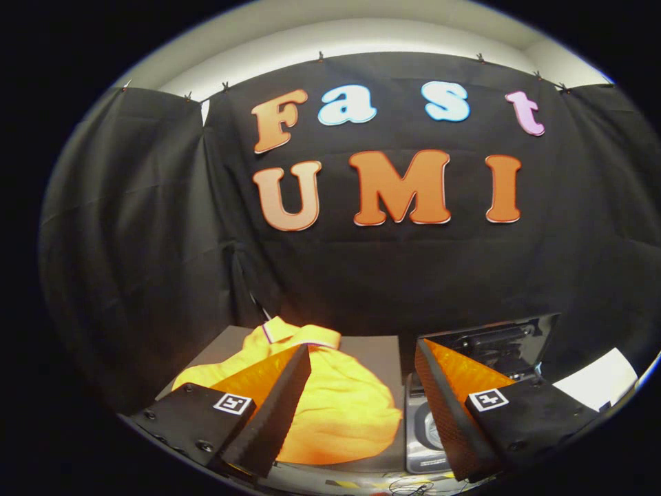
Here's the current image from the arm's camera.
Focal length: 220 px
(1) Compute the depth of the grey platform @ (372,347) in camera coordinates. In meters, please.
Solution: Around 0.381 m
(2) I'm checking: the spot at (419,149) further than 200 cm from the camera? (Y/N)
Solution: N
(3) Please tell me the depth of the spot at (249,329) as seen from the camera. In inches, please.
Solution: Around 19.0 in
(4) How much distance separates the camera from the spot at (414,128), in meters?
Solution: Around 0.687 m
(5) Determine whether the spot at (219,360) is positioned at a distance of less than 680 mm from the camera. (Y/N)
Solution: Y
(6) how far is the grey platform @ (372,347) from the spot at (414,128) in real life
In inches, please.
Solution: Around 33.2 in
